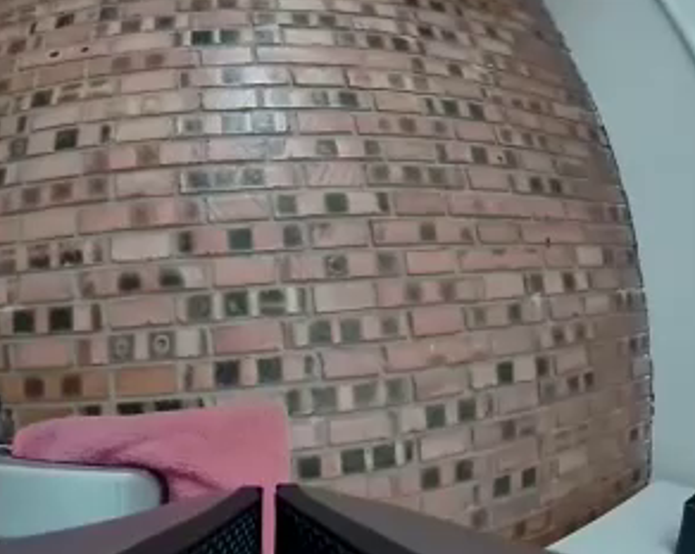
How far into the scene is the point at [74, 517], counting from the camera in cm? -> Roughly 10.2 cm
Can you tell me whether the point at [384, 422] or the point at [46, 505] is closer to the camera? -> The point at [46, 505]
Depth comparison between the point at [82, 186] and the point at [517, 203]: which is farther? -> The point at [517, 203]
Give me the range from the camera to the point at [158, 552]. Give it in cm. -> Roughly 5.3 cm
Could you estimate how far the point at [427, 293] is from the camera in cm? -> Roughly 72.5 cm
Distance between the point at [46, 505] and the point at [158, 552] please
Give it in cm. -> Roughly 10.3 cm
